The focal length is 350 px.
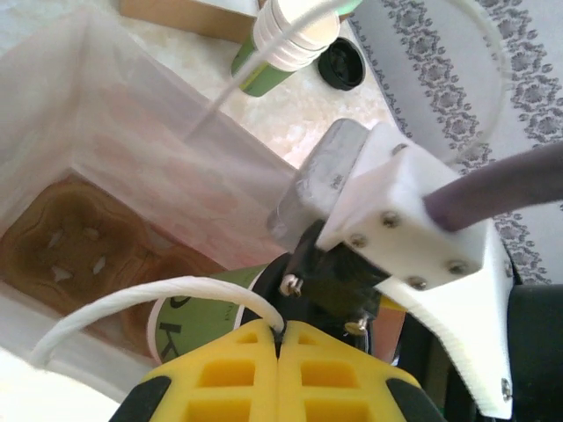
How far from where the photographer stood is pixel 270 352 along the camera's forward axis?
0.074m

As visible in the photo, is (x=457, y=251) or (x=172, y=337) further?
(x=172, y=337)

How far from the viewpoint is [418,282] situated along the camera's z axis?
0.073 m

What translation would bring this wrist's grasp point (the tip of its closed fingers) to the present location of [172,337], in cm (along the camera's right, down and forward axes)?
(-5.7, 3.4, 9.6)

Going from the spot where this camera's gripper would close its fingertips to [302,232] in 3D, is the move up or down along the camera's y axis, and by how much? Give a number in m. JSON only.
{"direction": "up", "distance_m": 0.030}

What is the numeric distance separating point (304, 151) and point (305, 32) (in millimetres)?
198

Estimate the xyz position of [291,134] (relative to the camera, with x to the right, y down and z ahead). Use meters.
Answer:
(0.025, -0.124, 0.542)

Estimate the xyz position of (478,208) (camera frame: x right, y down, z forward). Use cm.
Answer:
(3.0, -0.1, 5.2)

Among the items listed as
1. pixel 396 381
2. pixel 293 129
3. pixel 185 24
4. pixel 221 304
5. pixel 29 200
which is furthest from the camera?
pixel 293 129

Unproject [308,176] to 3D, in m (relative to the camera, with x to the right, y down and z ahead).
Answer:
(0.008, -0.009, 0.087)

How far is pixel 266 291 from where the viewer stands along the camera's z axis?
0.152 meters

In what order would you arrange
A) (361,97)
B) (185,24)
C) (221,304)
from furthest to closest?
(361,97), (185,24), (221,304)

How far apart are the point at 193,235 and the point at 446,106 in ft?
1.944

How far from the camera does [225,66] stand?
0.503m

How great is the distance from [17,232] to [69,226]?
0.044 meters

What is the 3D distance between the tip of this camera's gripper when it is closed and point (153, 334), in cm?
14.3

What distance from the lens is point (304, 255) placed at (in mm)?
82

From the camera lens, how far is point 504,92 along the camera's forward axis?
0.613 metres

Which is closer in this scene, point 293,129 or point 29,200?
point 29,200

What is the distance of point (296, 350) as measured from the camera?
0.075m

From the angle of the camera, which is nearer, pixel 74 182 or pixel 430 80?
pixel 74 182

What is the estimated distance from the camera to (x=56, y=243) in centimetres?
34.0

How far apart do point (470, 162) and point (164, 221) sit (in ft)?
2.046

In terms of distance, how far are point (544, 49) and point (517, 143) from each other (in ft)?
0.512

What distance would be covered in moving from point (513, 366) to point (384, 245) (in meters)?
0.062

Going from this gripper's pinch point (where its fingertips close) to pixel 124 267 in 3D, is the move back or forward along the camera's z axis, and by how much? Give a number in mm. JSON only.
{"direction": "forward", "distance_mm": 267}

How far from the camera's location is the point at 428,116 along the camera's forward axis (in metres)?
0.729
